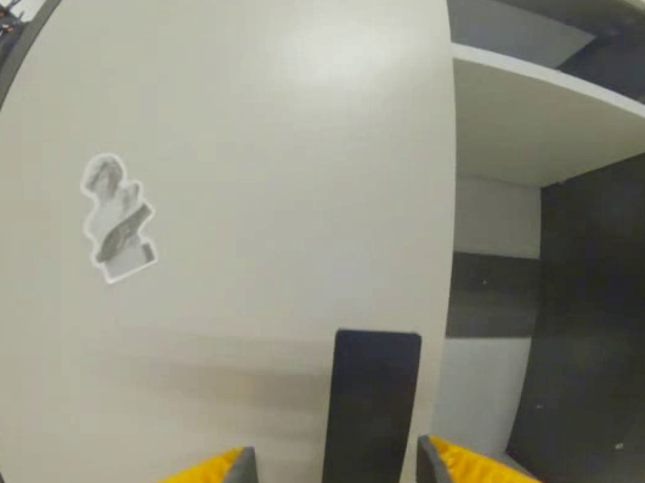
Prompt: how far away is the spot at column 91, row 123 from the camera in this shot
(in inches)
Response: 6.4 in

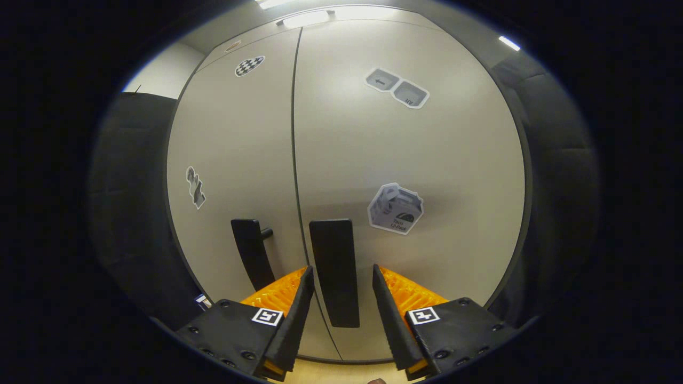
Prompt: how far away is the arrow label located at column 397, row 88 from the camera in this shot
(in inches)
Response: 5.1 in

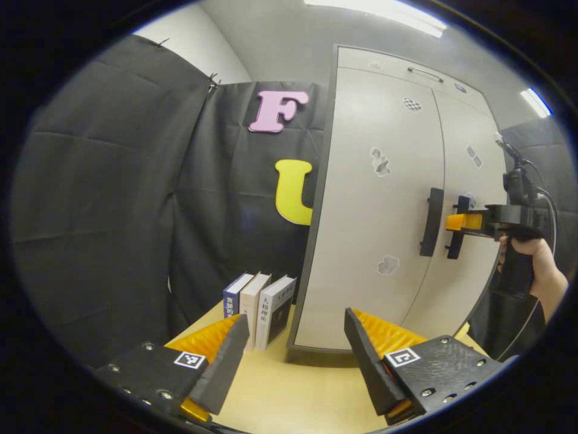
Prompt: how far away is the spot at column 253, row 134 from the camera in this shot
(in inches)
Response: 35.9 in

